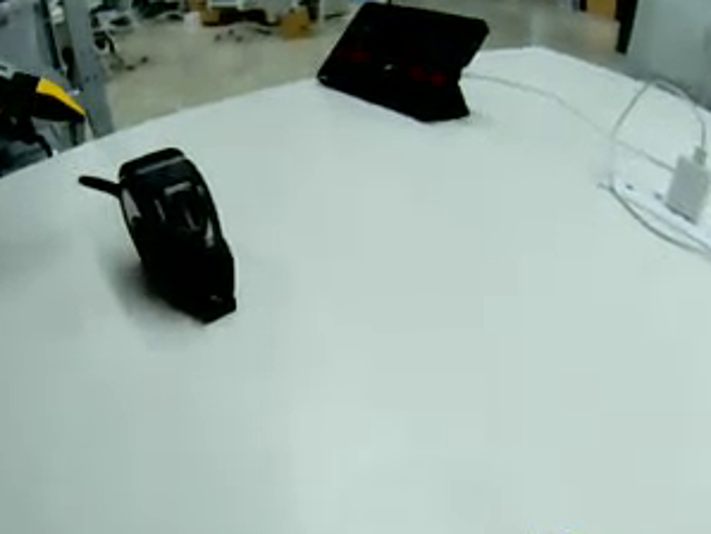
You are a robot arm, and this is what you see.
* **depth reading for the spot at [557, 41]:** 359.7 cm
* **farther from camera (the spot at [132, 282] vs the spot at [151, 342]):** the spot at [132, 282]
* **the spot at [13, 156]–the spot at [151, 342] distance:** 87.1 cm
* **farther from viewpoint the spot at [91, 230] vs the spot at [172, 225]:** the spot at [91, 230]
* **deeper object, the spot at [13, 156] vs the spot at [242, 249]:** the spot at [13, 156]
